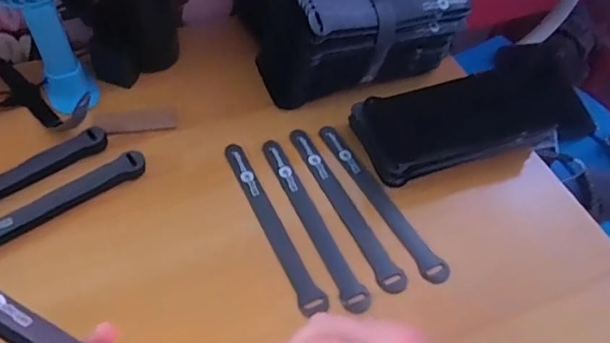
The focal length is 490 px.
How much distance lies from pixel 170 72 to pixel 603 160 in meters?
0.593

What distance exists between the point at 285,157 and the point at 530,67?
0.464 m

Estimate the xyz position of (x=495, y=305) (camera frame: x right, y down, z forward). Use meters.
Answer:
(0.236, 0.170, 0.637)

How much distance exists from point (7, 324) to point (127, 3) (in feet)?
1.239

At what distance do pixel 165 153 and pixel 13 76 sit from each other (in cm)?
21.7

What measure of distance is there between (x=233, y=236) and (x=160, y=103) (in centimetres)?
19.3

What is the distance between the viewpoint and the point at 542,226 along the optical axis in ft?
1.880

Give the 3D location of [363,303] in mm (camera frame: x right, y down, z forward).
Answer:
(50, 119, 442)

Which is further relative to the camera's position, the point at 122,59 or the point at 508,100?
the point at 508,100

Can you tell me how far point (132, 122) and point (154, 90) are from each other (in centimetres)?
5.9

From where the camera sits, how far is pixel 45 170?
48.3 cm

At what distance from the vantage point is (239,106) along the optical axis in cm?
56.6

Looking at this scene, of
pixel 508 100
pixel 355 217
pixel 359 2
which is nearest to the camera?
pixel 355 217

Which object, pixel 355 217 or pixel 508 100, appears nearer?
pixel 355 217

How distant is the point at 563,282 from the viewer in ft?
1.885

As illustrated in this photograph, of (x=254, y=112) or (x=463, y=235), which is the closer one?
(x=254, y=112)

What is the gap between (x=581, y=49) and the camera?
1.259 m

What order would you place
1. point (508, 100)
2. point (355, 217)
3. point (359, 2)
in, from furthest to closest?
point (508, 100) > point (359, 2) > point (355, 217)

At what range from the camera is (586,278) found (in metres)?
0.553

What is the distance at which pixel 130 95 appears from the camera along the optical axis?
1.835 feet

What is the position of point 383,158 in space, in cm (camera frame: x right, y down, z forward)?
(7.5, -1.3, 49.7)

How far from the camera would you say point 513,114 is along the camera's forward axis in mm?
812

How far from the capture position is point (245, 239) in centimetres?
46.7
